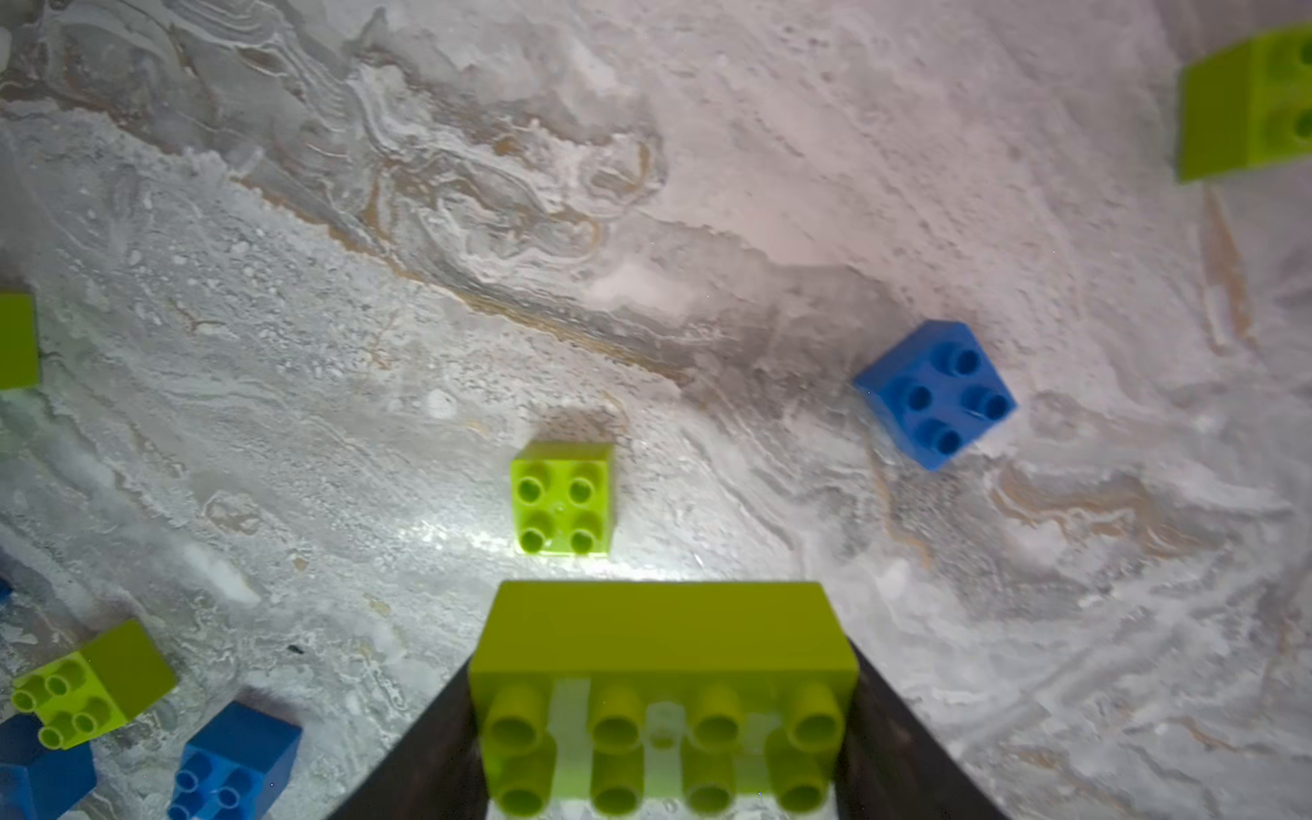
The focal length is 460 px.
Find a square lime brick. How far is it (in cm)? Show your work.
Position in the image: (557, 471)
Endpoints: (511, 497), (610, 498)
Span in pixels = √((610 − 511)² + (498 − 497)²) = 99 px
Physical span ≈ 3.1 cm
Distance from the camera = focal length × physical span ÷ span in pixels = 460 × 3.1 ÷ 99 = 14.4 cm
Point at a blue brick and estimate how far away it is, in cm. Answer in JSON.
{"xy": [936, 391], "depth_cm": 13.6}
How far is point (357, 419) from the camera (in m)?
0.168
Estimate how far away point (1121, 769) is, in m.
0.186
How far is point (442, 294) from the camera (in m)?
0.159
